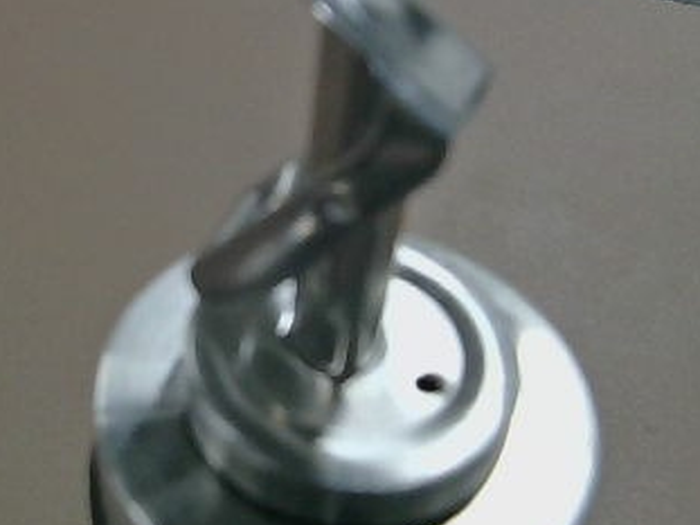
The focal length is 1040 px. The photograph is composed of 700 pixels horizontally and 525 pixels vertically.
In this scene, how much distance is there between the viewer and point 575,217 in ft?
1.221

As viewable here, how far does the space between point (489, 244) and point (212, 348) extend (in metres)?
0.210

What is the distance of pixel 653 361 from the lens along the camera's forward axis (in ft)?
1.088

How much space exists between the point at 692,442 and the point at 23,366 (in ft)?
0.635

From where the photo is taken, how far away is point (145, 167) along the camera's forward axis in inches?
14.33

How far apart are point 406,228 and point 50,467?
150mm

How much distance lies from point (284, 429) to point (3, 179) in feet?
0.766

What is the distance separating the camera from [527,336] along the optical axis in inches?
7.70

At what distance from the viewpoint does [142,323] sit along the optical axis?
0.182 m

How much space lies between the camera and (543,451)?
6.99 inches

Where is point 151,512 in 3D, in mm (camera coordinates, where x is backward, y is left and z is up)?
(-157, 30, -38)

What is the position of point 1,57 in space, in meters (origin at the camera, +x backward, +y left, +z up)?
(-0.398, 0.138, 0.082)

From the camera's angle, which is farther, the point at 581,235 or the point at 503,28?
the point at 503,28

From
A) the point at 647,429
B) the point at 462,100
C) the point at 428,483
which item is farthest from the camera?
the point at 647,429

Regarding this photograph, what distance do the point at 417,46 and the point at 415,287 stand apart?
2.24 inches

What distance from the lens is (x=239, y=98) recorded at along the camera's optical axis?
1.301 feet

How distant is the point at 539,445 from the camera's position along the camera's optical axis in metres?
0.178

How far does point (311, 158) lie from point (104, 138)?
0.251 m

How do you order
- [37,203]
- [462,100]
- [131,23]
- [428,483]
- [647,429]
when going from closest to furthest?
[462,100], [428,483], [647,429], [37,203], [131,23]

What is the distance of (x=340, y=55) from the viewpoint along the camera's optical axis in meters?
0.125

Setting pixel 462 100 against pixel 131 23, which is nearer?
pixel 462 100

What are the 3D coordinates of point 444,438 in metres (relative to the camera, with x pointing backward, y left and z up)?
(-0.159, -0.014, -0.026)

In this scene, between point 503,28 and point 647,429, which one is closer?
point 647,429
